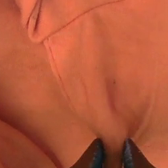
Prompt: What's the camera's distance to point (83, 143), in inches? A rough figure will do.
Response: 6in from the camera.

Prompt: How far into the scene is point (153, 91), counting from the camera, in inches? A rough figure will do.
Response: About 5in from the camera.

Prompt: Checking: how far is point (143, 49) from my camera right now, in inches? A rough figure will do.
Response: Depth: 5in.

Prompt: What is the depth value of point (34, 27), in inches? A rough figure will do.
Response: Maybe 5in.

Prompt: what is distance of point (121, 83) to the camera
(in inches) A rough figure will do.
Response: I'd say 5in.

